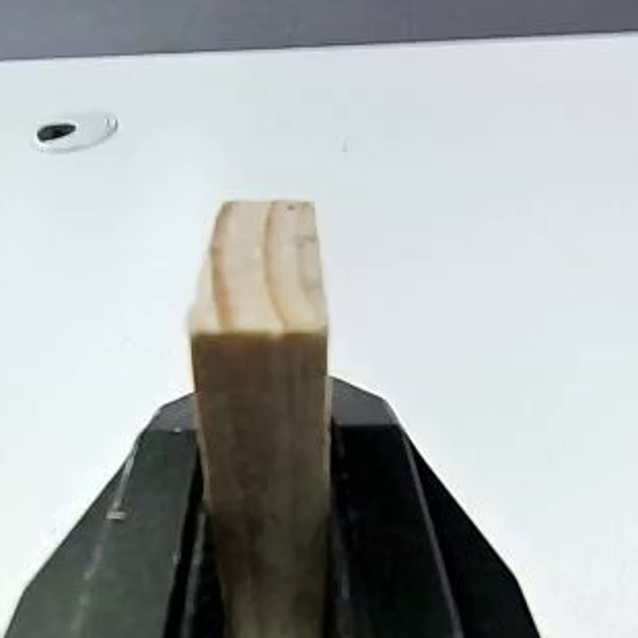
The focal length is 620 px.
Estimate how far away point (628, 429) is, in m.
0.220
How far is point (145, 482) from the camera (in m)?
0.070
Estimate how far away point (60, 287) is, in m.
0.314
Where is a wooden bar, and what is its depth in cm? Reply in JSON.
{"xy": [264, 311], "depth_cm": 5.9}
